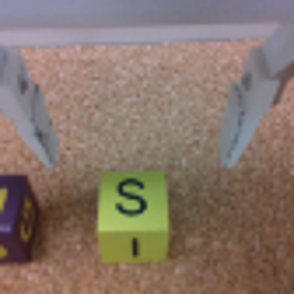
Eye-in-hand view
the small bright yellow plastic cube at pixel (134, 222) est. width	3.2 centimetres
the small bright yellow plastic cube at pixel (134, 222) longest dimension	4.5 centimetres
